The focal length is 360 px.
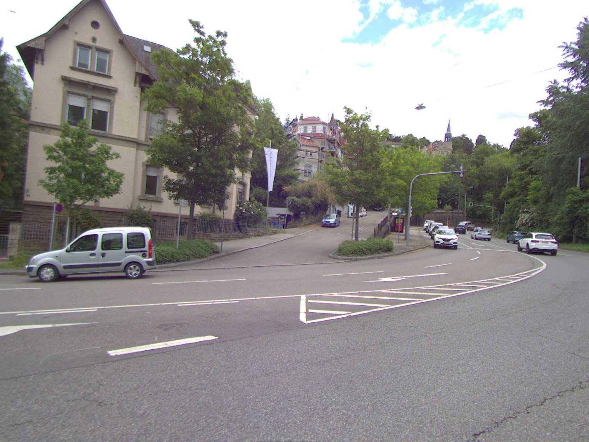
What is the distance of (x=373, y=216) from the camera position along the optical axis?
58.7 metres

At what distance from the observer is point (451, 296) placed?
338 inches

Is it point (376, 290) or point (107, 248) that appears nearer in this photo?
point (376, 290)

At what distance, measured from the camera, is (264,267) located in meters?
14.8

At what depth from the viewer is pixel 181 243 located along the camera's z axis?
18.2 meters

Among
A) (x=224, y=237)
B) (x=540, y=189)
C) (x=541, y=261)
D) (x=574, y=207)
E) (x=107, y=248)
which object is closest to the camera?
(x=107, y=248)

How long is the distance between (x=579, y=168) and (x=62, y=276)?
54.3 meters

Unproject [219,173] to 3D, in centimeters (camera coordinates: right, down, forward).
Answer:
(-396, -241, 1906)

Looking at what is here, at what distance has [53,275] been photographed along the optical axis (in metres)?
12.3

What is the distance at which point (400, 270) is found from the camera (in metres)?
14.3

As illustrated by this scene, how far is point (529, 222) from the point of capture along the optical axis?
54498 millimetres

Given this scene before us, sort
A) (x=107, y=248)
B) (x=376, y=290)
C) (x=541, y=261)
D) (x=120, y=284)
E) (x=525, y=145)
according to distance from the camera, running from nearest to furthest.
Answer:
(x=376, y=290)
(x=120, y=284)
(x=107, y=248)
(x=541, y=261)
(x=525, y=145)

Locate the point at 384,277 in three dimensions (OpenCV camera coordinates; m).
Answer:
(2.91, 1.76, 11.80)

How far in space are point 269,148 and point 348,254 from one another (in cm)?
1706

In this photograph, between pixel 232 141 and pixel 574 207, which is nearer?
pixel 232 141

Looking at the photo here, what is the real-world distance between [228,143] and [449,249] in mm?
16804

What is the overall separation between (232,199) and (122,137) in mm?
9271

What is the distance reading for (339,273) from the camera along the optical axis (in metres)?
12.7

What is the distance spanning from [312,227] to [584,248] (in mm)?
24922

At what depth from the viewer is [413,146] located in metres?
35.5

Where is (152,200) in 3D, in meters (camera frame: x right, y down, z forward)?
(-9.78, -1.37, 24.73)

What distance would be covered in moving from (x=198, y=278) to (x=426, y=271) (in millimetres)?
8300
